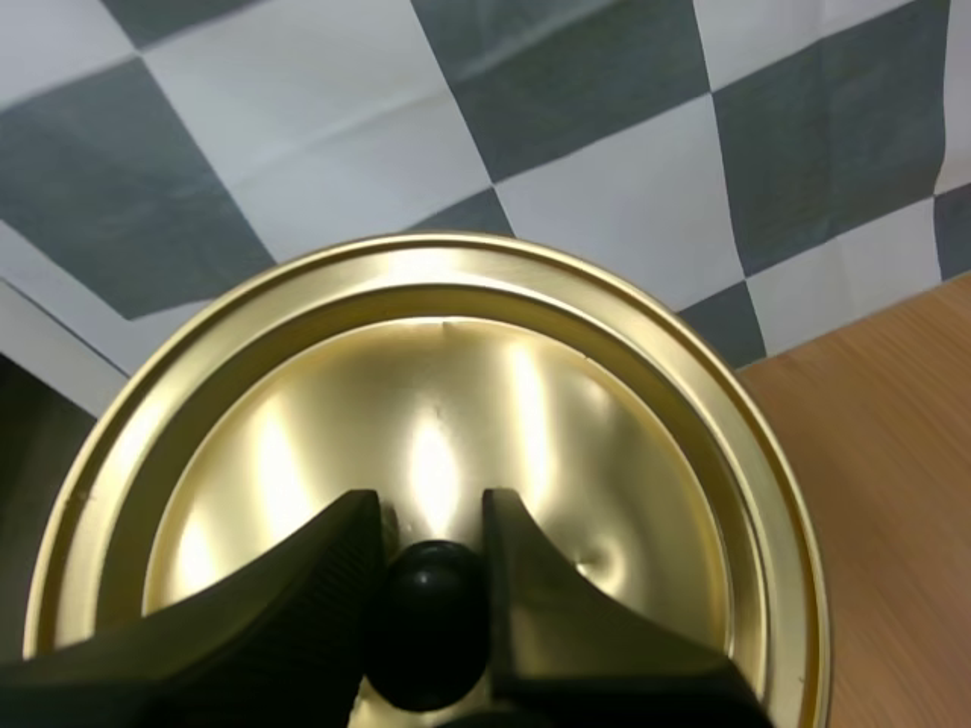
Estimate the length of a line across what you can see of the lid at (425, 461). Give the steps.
Actual size ≈ 15.9 cm
Opposite edges: (94, 429), (799, 497)
Apparent size = √((799 − 94)² + (497 − 429)²) = 708 px
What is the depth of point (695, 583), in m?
0.14
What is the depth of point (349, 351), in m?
0.15
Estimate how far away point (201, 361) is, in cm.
14.1
